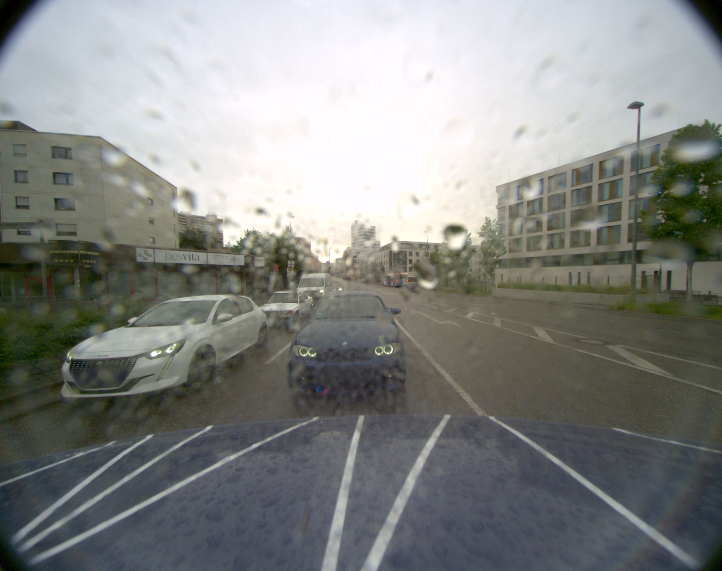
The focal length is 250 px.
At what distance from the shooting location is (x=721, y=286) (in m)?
30.5

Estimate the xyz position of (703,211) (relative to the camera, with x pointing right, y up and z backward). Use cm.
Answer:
(1500, 339, -1115)

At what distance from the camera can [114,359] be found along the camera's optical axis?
3408mm

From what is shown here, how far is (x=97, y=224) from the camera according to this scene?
27901 mm

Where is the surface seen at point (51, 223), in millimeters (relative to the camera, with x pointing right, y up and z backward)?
(-33260, 6939, -27161)

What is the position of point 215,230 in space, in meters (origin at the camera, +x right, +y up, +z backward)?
(-42.80, 16.67, -73.77)

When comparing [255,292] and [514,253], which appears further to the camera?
[514,253]

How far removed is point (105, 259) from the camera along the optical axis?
1417 centimetres

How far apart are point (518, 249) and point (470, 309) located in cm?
4195

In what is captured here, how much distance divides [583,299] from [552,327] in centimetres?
884

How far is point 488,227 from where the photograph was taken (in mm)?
24120

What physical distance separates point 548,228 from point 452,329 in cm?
4671

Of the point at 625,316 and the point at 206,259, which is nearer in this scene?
the point at 625,316

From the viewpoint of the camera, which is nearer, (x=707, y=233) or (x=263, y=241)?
(x=707, y=233)

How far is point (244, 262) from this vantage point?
20.2 m

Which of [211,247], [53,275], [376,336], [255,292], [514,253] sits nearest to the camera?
[376,336]

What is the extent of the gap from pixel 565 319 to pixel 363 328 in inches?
405

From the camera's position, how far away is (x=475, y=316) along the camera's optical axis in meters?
11.6

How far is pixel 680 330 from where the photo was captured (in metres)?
7.94

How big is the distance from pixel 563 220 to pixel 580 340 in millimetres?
46651

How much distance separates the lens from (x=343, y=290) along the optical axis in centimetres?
3410

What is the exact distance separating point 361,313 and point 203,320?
11.3ft

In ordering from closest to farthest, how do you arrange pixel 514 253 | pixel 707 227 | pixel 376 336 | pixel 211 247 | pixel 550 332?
pixel 376 336
pixel 550 332
pixel 707 227
pixel 514 253
pixel 211 247
